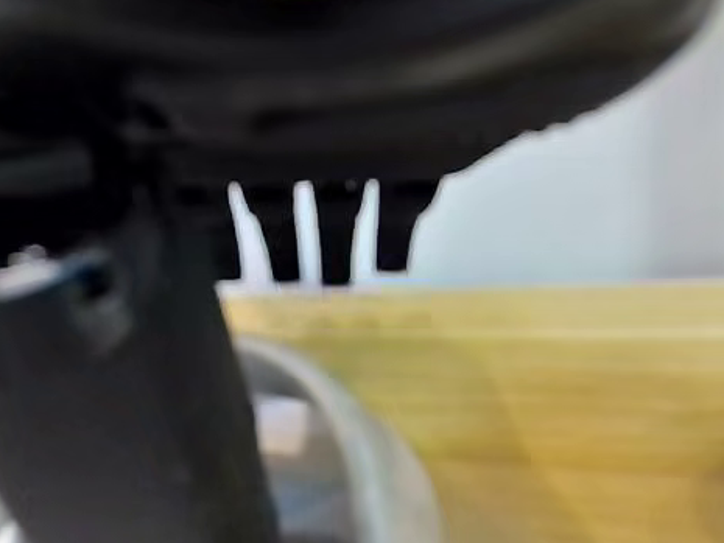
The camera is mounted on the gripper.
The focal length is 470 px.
From this vantage point, how far off is the point at 253,411, in inches? Round it. Answer in JSON. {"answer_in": 3}
From this vantage point, how far off is the point at 291,139, in inches? Round it. Answer in JSON. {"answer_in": 2}
From this vantage point, how far off is the point at 193,535, in inches? Round it. Answer in JSON. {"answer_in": 3}
From this vantage point, how far off is the point at 298,189, in inches? Round it. Answer in JSON. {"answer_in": 4}
From this vantage point, how far off is the point at 673,47, in inches? Round it. Answer in JSON. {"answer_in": 2}
